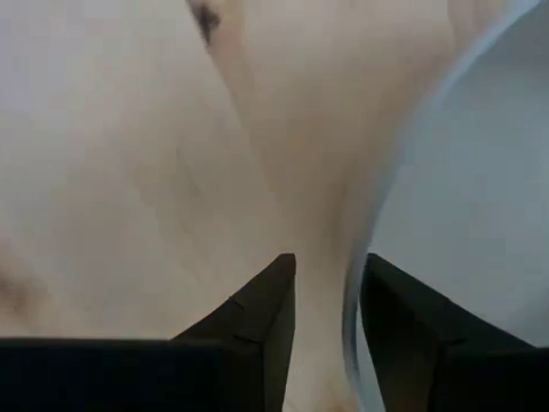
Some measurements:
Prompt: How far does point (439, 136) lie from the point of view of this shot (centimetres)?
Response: About 15 centimetres

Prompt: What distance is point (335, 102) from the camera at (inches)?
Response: About 6 inches

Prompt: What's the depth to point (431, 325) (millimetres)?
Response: About 62 millimetres

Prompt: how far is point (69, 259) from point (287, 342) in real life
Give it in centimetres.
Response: About 9 centimetres

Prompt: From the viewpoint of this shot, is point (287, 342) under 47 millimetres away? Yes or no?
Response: No

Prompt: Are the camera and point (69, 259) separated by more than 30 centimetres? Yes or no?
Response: No

